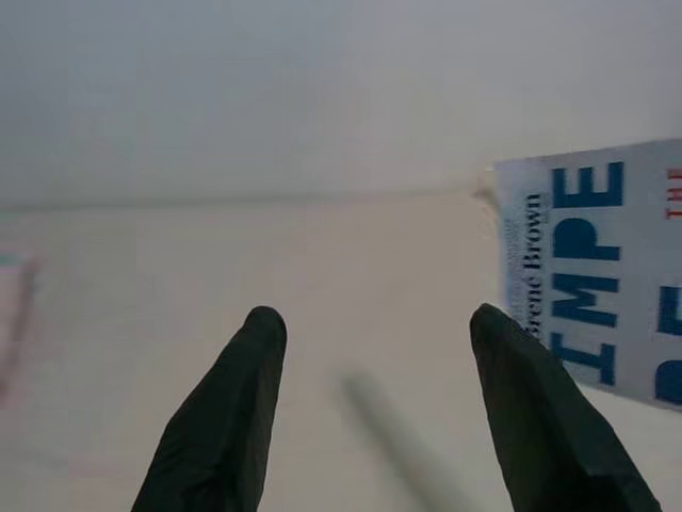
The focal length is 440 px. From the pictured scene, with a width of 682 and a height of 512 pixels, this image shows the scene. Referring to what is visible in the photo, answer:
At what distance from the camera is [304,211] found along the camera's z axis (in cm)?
87.7

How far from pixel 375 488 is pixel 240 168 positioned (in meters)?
0.64

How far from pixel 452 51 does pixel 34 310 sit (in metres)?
0.85

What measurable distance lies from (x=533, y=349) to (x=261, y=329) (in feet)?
0.18

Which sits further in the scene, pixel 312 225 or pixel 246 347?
pixel 312 225

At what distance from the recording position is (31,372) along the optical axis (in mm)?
526

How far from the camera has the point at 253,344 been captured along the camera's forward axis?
84mm

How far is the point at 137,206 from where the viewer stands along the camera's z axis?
0.86 metres

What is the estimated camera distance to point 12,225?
31.63 inches

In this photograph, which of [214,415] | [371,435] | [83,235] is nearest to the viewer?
[214,415]

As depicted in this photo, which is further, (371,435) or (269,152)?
(269,152)

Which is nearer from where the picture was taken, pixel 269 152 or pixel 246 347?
pixel 246 347

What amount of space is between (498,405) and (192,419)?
0.186 ft

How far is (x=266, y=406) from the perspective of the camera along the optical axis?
0.08 m

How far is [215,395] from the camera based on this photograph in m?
0.07

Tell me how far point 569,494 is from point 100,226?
2.950 ft

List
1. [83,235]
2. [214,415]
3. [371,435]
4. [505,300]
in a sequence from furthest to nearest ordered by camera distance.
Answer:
[83,235]
[371,435]
[505,300]
[214,415]

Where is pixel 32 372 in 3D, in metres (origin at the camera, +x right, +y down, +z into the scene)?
(-0.382, 0.143, 0.526)

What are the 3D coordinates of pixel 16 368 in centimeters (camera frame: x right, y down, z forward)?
(-40.0, 13.8, 52.4)

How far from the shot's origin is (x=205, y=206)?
86.9 centimetres

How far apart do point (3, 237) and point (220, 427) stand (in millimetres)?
934

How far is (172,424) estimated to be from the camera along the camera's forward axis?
0.218ft

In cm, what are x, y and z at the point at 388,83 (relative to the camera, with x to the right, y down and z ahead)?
(8.6, -33.8, 85.2)
